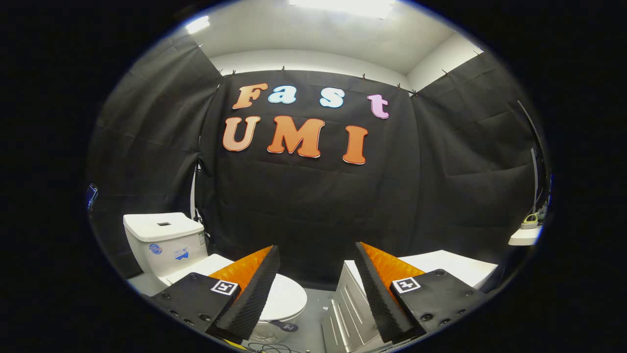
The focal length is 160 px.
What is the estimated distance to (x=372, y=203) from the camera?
44.78 inches

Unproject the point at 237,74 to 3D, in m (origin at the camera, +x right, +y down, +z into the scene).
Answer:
(-0.893, -1.377, 1.200)

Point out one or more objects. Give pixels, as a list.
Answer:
- toilet (169,245)

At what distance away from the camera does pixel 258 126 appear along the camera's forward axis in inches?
45.41

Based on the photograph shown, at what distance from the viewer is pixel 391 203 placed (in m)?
1.123

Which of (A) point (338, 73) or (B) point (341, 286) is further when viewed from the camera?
(A) point (338, 73)

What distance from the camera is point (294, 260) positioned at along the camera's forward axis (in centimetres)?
118.0

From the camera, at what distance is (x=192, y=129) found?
3.310 feet

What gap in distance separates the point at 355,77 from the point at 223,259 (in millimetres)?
1900

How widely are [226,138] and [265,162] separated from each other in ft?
1.525

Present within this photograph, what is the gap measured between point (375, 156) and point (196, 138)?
1.544 meters

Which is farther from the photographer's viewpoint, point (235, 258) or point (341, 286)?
point (235, 258)

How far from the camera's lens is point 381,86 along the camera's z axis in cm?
119.3

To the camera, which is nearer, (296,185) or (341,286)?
(341,286)

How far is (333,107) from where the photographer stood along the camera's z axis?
1159mm

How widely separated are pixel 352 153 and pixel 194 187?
1.413 m

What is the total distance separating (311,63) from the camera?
127.6cm

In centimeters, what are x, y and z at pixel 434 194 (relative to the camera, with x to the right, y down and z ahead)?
(85.4, 10.1, 95.7)
